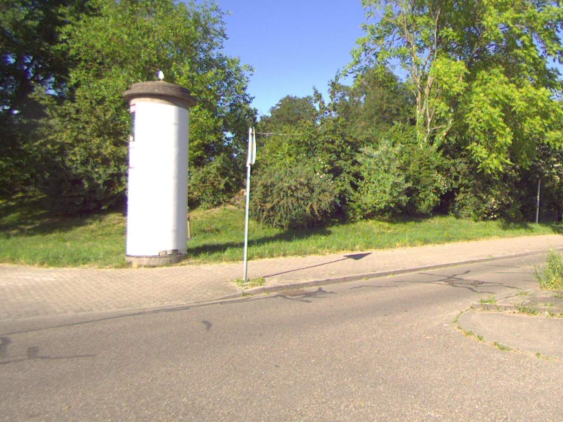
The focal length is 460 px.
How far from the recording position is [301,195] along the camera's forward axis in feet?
56.7

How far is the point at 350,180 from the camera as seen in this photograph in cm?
2233

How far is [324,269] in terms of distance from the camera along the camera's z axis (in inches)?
395

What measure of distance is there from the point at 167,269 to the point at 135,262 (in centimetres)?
111

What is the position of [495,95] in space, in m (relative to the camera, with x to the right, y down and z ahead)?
(7.93, -4.11, 16.12)

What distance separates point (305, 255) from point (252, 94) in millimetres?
13390

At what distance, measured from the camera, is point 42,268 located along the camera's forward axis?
35.2ft

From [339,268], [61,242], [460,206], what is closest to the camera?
[339,268]

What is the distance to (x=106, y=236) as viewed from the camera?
55.2 feet

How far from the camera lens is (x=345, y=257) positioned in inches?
468

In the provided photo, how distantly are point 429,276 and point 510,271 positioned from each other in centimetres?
204

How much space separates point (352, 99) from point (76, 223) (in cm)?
4534

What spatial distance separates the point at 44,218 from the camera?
2106cm

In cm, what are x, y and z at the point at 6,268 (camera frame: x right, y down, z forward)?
(-602, 119, 1100)

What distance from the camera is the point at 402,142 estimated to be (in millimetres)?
21560

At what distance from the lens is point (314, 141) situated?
21.9m

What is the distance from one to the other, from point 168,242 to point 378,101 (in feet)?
121

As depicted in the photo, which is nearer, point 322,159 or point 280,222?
point 280,222

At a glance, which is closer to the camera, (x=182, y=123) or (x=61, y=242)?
(x=182, y=123)

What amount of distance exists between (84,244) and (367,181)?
10.3 meters

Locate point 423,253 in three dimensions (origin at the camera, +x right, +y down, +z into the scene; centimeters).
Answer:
(415, 120, 1309)

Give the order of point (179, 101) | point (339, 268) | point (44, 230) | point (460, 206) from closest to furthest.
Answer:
point (339, 268), point (179, 101), point (44, 230), point (460, 206)

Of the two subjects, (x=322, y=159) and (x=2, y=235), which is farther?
(x=322, y=159)
